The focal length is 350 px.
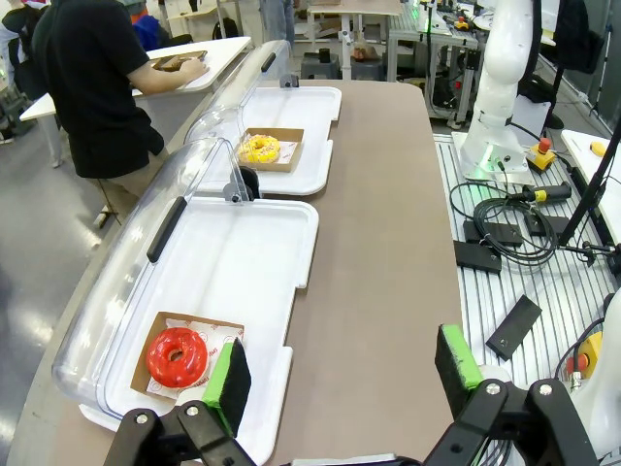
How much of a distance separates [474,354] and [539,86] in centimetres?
212.9

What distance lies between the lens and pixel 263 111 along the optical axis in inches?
35.55

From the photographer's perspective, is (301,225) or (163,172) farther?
(301,225)

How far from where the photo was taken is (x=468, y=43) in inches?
75.23

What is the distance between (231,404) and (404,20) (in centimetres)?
272.3

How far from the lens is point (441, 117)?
8.128 ft

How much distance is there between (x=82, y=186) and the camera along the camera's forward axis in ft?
7.33

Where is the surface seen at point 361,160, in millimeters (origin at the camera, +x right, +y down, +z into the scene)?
(113, -168, 748)

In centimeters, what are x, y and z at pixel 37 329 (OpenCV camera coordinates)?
(-147.7, 49.7, 145.9)

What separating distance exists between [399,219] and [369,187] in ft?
0.33

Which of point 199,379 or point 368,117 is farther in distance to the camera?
point 368,117

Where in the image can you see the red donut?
(177, 356)

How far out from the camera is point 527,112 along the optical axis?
1.90 metres

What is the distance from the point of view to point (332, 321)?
50.5cm

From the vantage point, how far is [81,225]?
196.6 centimetres

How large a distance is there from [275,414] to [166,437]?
1.163ft

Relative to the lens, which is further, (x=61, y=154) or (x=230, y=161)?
(x=61, y=154)

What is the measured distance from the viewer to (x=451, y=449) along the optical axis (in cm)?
6.8
